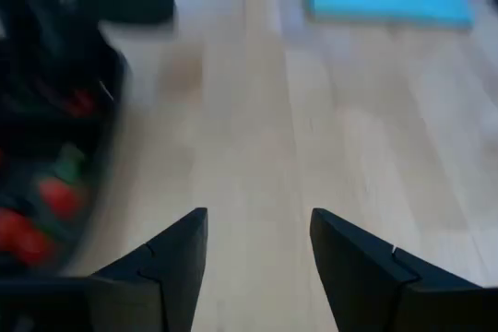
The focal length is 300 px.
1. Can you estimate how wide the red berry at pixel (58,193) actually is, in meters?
0.019
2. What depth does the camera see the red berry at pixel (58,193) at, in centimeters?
20.3
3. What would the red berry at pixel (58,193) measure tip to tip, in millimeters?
31
